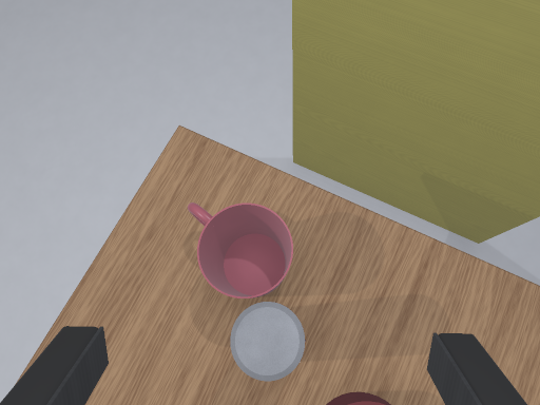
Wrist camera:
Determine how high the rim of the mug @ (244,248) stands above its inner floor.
About 8.5 centimetres.
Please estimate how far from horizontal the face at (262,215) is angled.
About 85 degrees.
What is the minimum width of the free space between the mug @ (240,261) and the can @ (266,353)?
About 0.8 centimetres.
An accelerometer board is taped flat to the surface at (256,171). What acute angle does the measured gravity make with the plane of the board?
About 90 degrees.
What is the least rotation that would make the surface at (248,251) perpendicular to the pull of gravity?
About 0 degrees.
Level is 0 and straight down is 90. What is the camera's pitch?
About 72 degrees.
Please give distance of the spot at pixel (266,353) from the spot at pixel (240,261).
About 16.0 centimetres.
